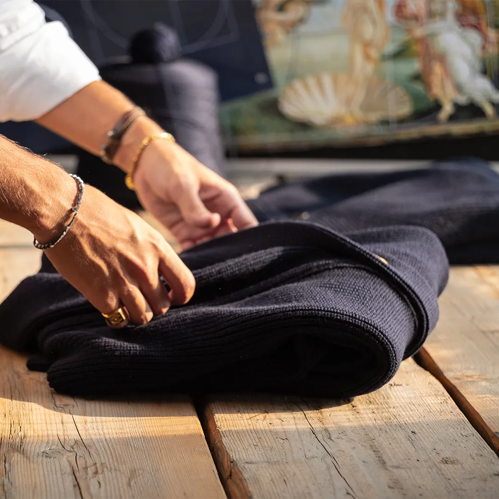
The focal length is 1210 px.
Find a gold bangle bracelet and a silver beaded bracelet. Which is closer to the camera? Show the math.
Gold bangle bracelet: at (140, 152), depth: about 127.3 cm
Silver beaded bracelet: at (71, 220), depth: about 104.8 cm
Depths: 104.8 < 127.3
Closer: silver beaded bracelet
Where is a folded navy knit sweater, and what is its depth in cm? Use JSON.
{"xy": [246, 319], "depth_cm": 104.7}
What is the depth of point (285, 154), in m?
1.873
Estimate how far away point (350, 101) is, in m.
1.822
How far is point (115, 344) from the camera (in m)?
1.069
